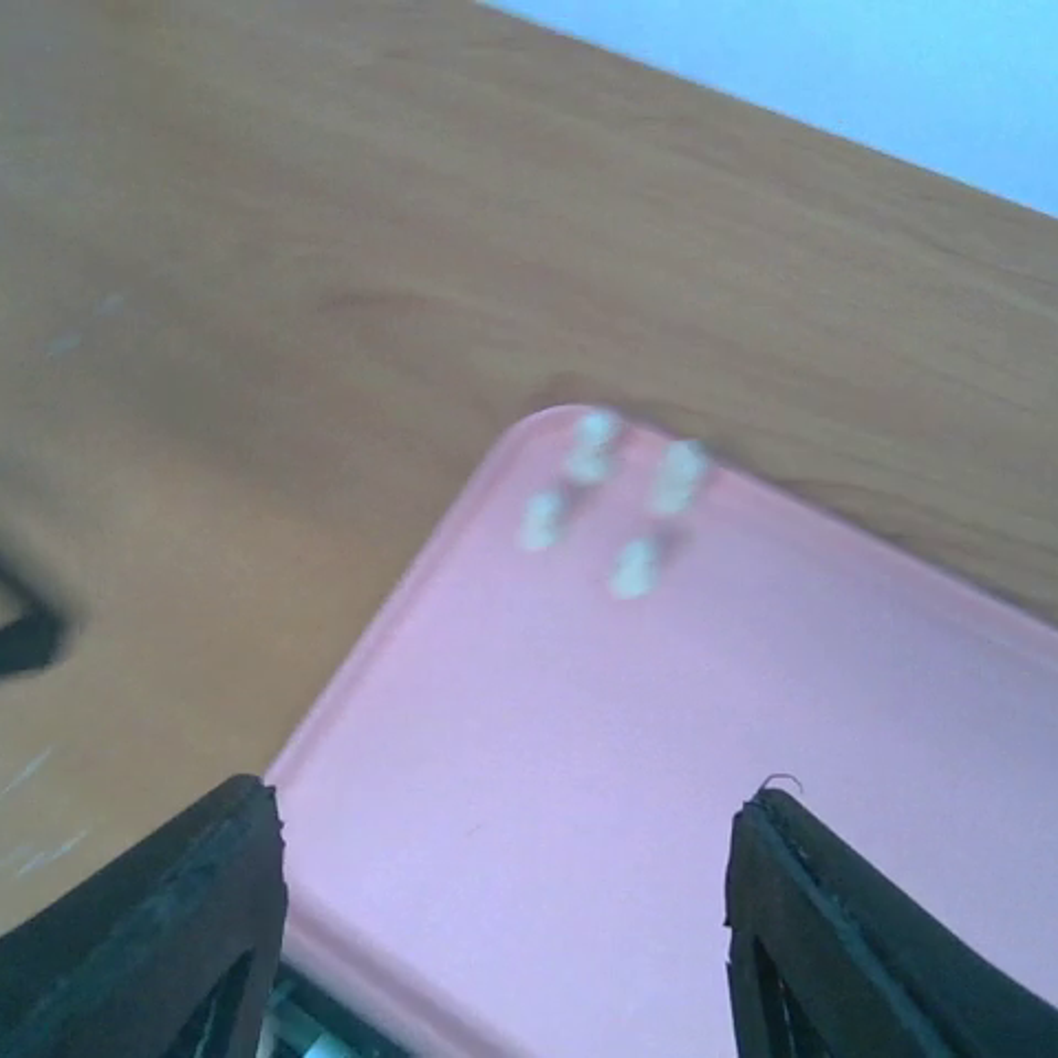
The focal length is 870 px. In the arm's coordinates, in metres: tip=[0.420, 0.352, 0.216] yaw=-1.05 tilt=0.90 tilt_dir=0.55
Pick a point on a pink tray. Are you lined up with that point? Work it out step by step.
Pink tray: pixel (514, 783)
Where the gripper would land if it went straight down: (536, 906)
Gap right in the picture ≈ -0.008 m
Gap up in the picture ≈ 0.039 m
Picture right, in the arm's axes = (cos(yaw), sin(yaw)) = (cos(-1.05), sin(-1.05)) = (0.498, -0.867)
Picture up, in the arm's axes = (-sin(yaw), cos(yaw)) = (0.867, 0.498)
Move = gap right × picture right + gap up × picture up = -0.008 × (0.498, -0.867) + 0.039 × (0.867, 0.498) = (0.030, 0.026) m
Goal = tip + move = (0.420, 0.352) + (0.030, 0.026) = (0.450, 0.378) m
Distance to move = √(0.030² + 0.026²) = 0.040 m
Lined up (within 0.02 m)? 0.040 ≥ 0.02, so no
